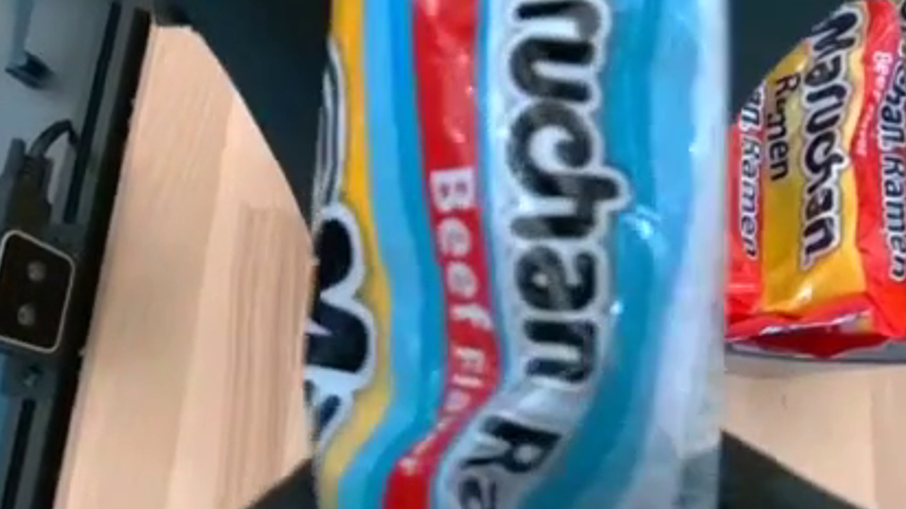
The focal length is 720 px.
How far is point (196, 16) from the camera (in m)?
0.090
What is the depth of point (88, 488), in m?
0.287
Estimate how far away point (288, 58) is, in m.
0.095
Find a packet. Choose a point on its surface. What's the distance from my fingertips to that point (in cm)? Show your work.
Where the fingertips would meet: at (495, 432), depth ≈ 10.9 cm
Packet: at (510, 374), depth ≈ 5.8 cm
Ahead = object depth − fingertip depth = 5.8 − 10.9 = -5.1 cm
Right of the fingertips ≈ -0.4 cm
Down from the fingertips ≈ -1.3 cm
Distance = √(ahead² + right² + down²) = √((-5.1)² + (-0.4)² + (-1.3)²) = 5.3 cm
